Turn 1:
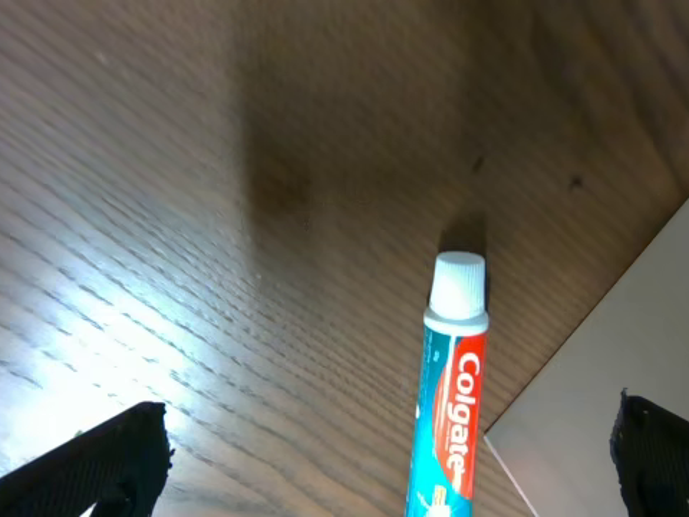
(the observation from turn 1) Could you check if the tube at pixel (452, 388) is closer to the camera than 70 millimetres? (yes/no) No
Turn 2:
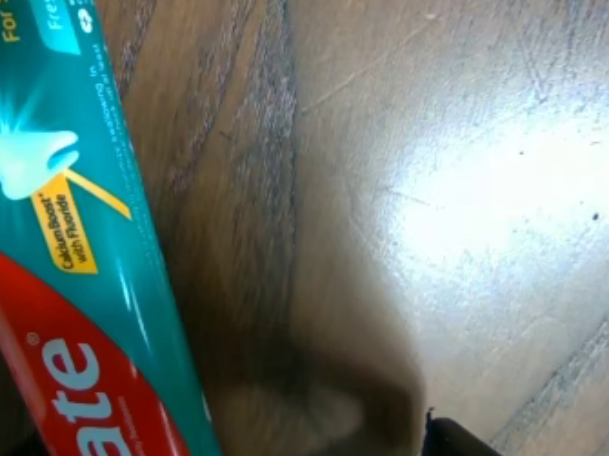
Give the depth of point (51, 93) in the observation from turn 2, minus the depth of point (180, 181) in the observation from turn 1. -83 millimetres
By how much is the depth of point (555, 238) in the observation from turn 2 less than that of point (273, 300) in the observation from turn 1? 63 millimetres
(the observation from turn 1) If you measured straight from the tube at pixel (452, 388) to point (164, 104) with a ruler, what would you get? 124 millimetres
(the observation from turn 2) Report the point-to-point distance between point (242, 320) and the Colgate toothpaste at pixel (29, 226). 36 millimetres
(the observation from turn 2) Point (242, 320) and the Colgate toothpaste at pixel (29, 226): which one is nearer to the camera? The Colgate toothpaste at pixel (29, 226)
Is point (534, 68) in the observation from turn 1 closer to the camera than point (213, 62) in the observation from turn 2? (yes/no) No
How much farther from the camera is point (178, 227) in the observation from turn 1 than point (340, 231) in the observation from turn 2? 60 millimetres
